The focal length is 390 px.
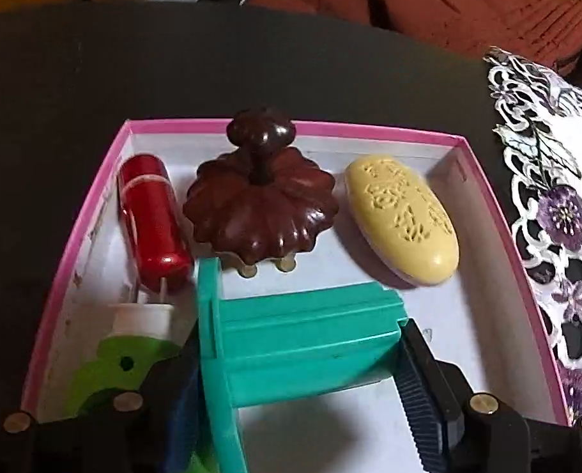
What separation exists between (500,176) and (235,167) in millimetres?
172

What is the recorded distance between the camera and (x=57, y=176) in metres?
0.201

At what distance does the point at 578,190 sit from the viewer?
8.96 inches

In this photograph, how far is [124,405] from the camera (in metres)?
0.075

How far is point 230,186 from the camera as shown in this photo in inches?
6.27

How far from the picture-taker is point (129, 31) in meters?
0.313

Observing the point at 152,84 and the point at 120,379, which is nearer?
the point at 120,379

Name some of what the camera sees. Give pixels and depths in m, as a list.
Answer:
- teal block [301, 342]: 0.105 m
- pink-rimmed tray [487, 201]: 0.176 m
- red tube [151, 218]: 0.164 m

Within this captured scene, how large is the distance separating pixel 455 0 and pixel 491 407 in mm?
637

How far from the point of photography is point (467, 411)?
0.241 feet

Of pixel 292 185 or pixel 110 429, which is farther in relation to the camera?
pixel 292 185

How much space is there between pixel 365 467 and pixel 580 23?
79.4 cm

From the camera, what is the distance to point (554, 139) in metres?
0.265

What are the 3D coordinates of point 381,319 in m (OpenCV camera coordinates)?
(0.026, 0.024, 0.111)

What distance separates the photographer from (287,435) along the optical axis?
13.3 centimetres

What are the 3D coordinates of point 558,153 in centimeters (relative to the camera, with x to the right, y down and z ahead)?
(21.1, -6.5, 25.3)

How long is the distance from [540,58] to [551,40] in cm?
7.7

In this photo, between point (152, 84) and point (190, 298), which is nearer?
point (190, 298)
